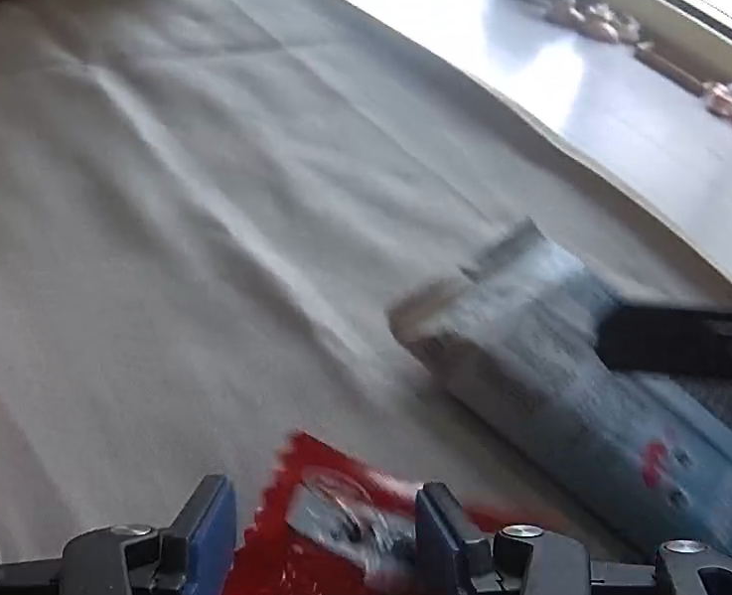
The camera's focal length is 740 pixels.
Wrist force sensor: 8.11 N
Prompt: More than 300 millimeters between the camera and the worktop located at <122, 182>? (Y/N)
Response: N.

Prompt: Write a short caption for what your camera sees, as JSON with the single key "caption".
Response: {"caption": "A gripper over a wrinkled cloth with a shiny red packet and a blurry pale blue-grey package"}

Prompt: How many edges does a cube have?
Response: 12 edges

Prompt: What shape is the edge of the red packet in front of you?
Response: Zigzag, like saw teeth

Prompt: I want to know how far pixel <672, 511> is from the camera. Answer in millimetres. Roughly is fine.
Response: Approx. 182 millimeters.

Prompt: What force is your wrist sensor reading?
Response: 8.11 N

Prompt: Pixel <94, 297> is how far from the worktop located at <122, 182>? Answer in millimetres. Roughly is fine.
Response: Approx. 58 millimeters.

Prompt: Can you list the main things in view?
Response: Gripper fingers, red packet, blue-grey package, wrinkled cloth

